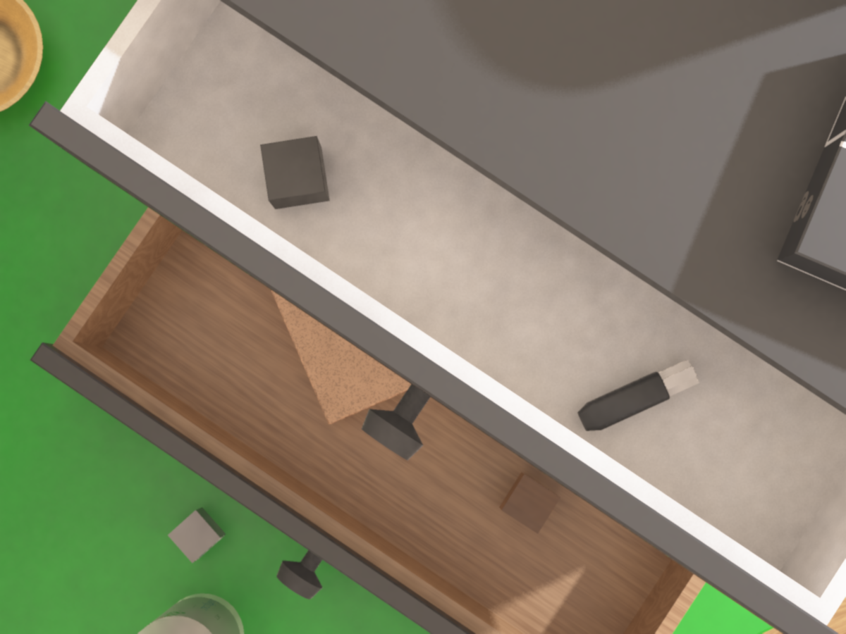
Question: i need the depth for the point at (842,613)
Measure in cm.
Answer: 152.2

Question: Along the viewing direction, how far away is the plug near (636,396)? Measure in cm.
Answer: 57.6

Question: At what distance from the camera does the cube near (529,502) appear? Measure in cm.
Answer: 75.5

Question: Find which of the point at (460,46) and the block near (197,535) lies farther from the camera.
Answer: block near (197,535)

